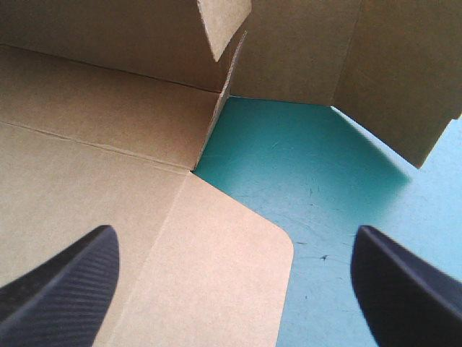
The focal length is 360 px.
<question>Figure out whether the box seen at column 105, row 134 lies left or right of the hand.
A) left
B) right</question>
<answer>A)</answer>
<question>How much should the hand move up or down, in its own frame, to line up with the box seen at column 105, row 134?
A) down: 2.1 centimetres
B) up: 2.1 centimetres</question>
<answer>A)</answer>
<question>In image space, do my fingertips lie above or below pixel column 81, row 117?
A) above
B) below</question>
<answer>B)</answer>
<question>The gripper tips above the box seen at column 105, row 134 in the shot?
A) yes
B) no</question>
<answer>B)</answer>
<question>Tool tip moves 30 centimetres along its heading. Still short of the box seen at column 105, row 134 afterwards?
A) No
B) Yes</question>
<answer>A)</answer>
